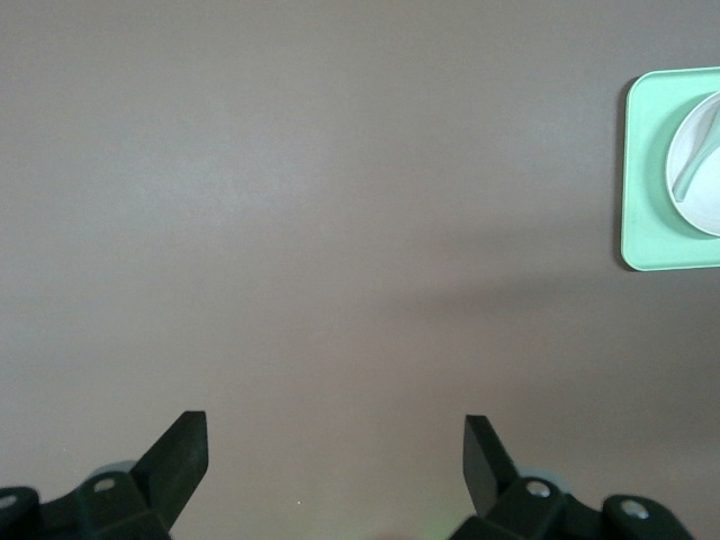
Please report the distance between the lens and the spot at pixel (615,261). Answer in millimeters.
618
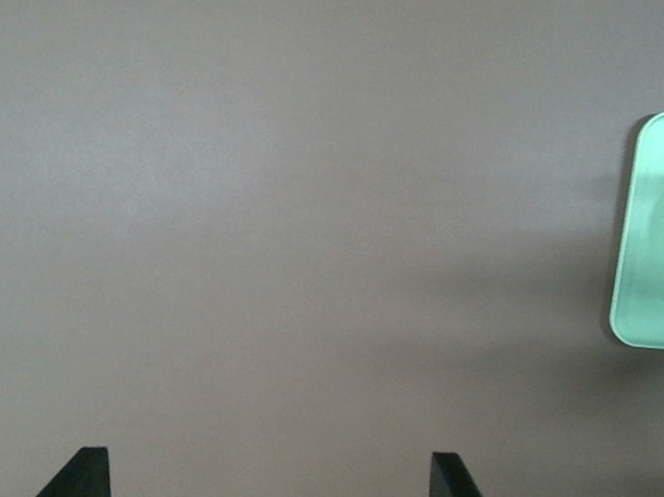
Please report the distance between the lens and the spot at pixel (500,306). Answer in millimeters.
640
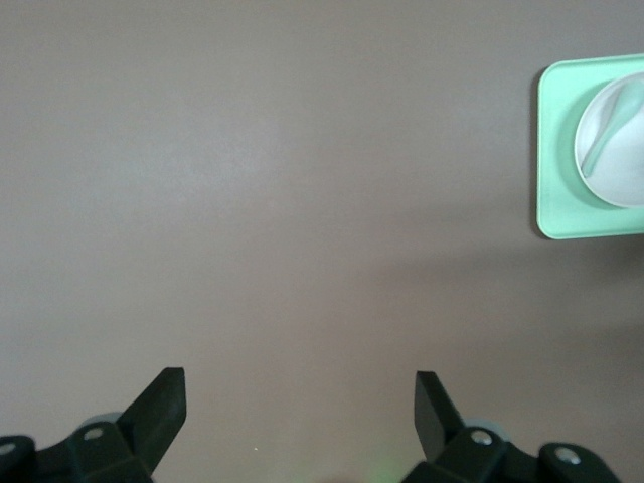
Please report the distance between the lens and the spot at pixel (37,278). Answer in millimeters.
645
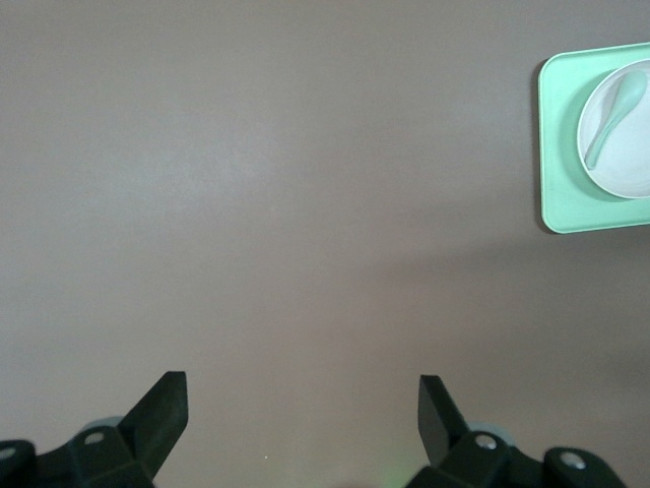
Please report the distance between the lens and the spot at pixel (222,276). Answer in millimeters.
635
